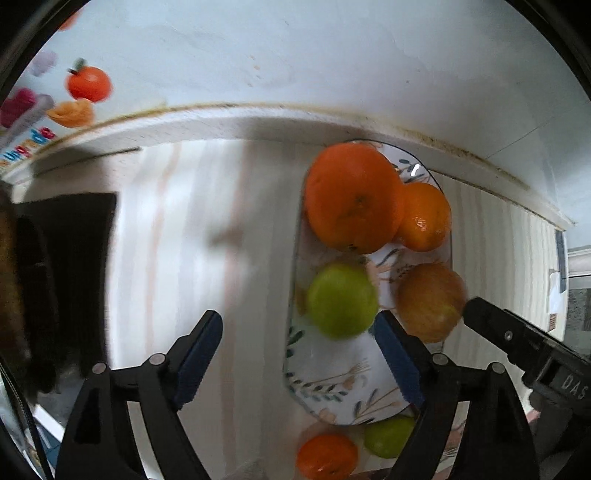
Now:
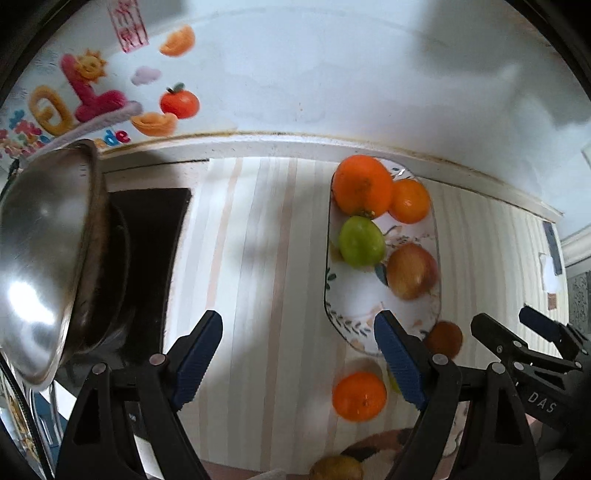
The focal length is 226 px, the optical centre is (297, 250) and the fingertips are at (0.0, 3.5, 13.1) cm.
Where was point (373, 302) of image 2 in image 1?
[354, 361]
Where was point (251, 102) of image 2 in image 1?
[180, 65]
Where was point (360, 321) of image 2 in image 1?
[334, 383]
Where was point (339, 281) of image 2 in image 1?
[307, 341]
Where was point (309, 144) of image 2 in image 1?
[272, 119]
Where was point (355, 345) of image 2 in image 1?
[324, 418]
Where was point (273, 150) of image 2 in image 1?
[220, 129]
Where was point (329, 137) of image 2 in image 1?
[302, 108]
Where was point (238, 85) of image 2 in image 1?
[154, 42]
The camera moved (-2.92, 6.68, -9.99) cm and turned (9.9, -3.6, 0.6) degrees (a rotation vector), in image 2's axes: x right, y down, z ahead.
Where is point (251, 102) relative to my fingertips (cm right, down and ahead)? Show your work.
Same point in image 1: (180, 65)
Lens distortion: too large to triangulate
Estimated depth ≈ 24.4 cm
Right of the camera ≈ -5.9 cm
Down from the camera ≈ -19.1 cm
From the fingertips = (right, down, depth) - fingertips = (-5.9, -19.1, 24.4) - (0.0, 3.5, 13.1) = (-5.9, -22.6, 11.3) cm
Would the fingertips close on that exact spot? no
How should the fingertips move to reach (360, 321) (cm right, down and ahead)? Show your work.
Same point in image 1: (334, 383)
Lens distortion: too large to triangulate
Estimated depth ≈ 25.7 cm
Right of the camera ≈ 7.7 cm
Down from the camera ≈ 8.6 cm
From the fingertips = (right, down, depth) - fingertips = (7.7, 8.6, 25.7) - (0.0, 3.5, 13.1) = (7.7, 5.1, 12.6) cm
Would the fingertips close on that exact spot? no
